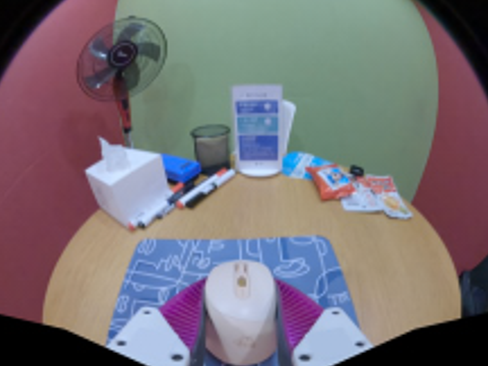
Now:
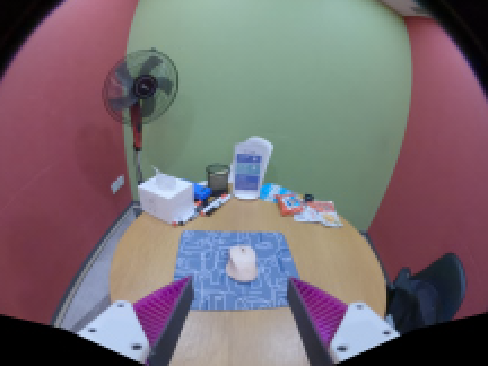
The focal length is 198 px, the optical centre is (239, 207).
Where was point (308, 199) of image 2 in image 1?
[357, 174]
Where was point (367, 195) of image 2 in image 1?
[406, 172]
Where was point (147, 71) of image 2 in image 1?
[126, 38]
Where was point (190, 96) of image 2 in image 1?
[188, 63]
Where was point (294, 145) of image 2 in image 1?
[322, 111]
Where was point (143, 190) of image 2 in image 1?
[91, 176]
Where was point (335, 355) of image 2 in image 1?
on the gripper
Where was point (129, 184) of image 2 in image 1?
hidden
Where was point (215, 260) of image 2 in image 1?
hidden
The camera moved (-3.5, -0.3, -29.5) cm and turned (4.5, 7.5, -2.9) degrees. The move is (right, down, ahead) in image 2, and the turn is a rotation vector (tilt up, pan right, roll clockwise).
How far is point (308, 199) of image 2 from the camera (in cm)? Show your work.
Same point in image 1: (357, 174)
Lens distortion: too large to triangulate
Estimated depth ≈ 76.8 cm
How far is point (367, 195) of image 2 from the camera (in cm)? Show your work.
Same point in image 1: (406, 172)
Lens distortion: too large to triangulate
Estimated depth ≈ 155.2 cm
